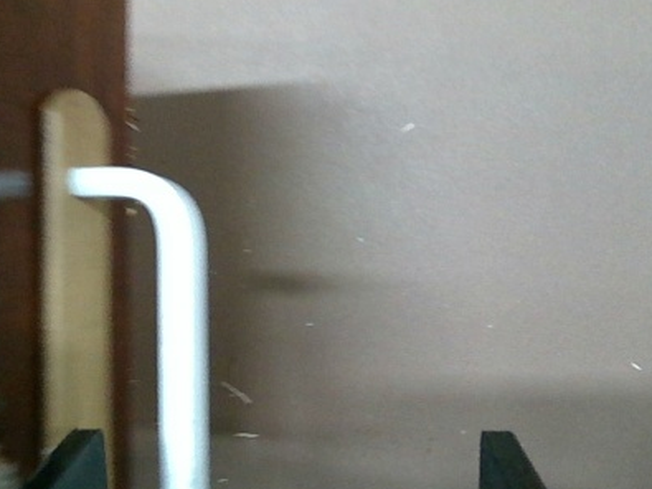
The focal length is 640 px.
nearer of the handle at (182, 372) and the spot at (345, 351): The handle at (182, 372)
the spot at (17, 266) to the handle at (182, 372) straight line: 5 cm
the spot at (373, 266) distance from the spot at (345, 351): 4 cm
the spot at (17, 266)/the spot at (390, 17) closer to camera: The spot at (17, 266)
